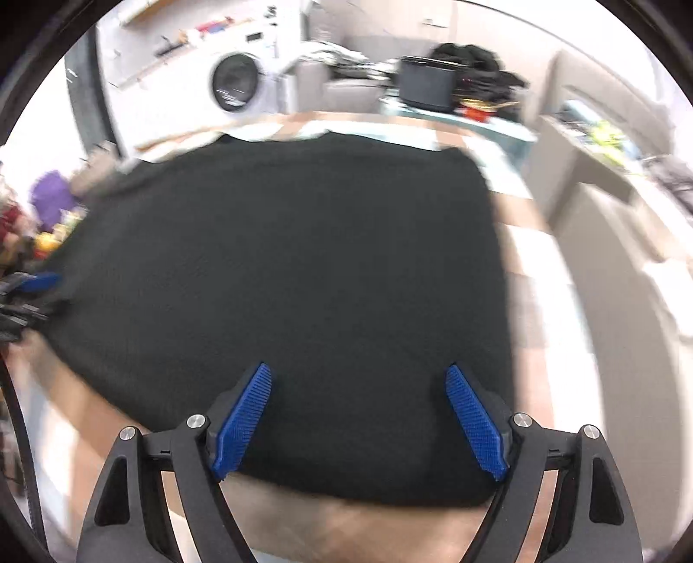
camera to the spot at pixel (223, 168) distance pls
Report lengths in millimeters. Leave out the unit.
263

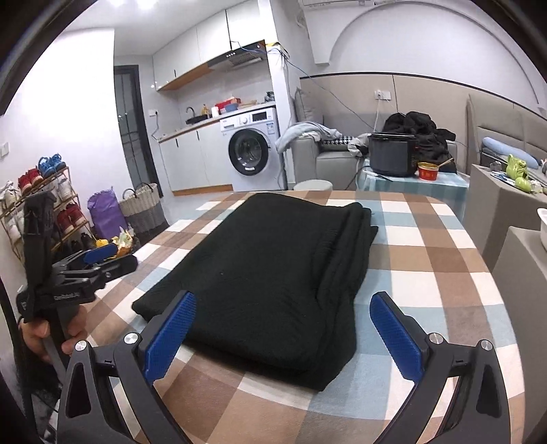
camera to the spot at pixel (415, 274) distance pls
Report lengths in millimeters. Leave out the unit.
251

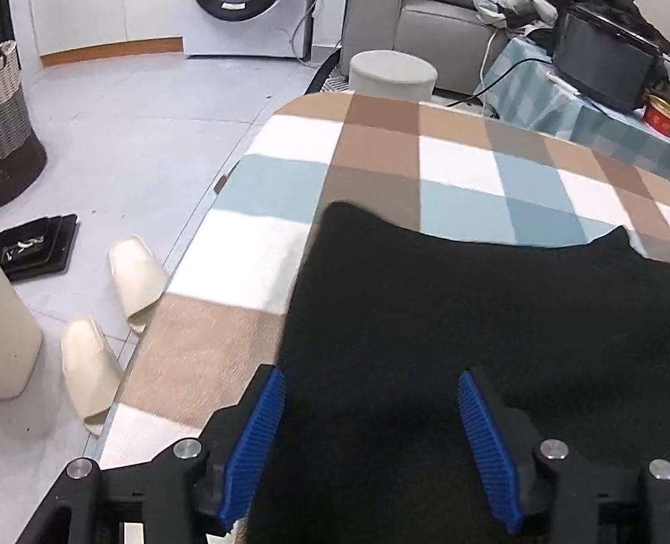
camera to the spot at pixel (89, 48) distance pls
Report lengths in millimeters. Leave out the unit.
1788

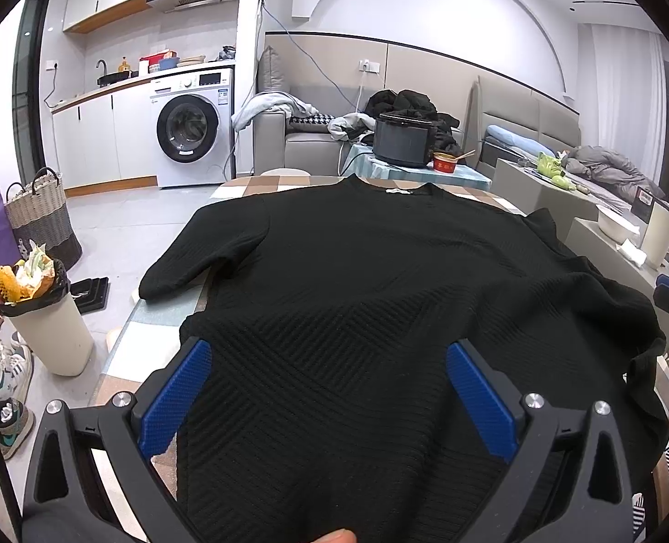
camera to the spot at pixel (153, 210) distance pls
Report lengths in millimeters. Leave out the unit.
1647

